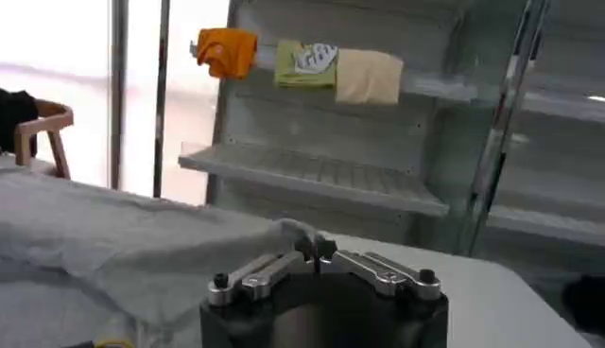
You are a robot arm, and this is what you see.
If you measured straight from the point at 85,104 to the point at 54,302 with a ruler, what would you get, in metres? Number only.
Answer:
1.88
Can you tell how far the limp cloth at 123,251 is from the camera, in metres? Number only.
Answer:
0.34
